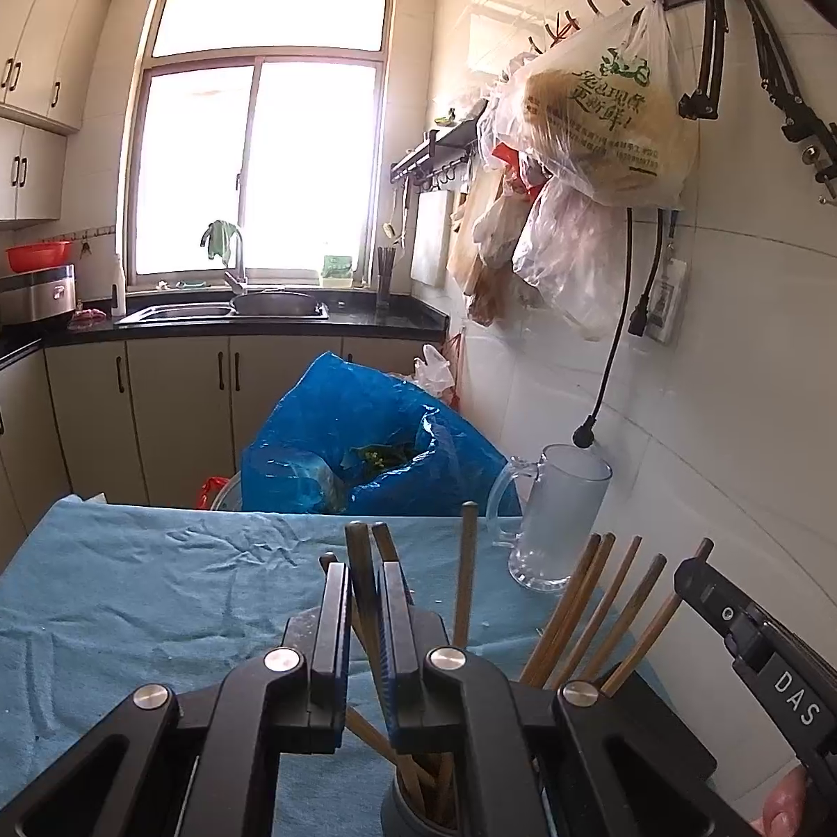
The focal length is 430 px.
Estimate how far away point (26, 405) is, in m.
1.11
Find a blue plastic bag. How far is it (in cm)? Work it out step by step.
Location: (359, 443)
Opposite edges: (260, 431), (486, 440)
Span in pixels = sqrt((486 - 260)^2 + (440 - 431)^2) = 226 px
Physical span: about 39.9 cm
Depth = focal length * physical span / span in pixels = 430 * 39.9 / 226 = 75.9 cm
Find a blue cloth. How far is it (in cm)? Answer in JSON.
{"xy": [111, 600], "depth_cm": 36.1}
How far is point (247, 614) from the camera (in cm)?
38.2
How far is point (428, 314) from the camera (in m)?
1.54
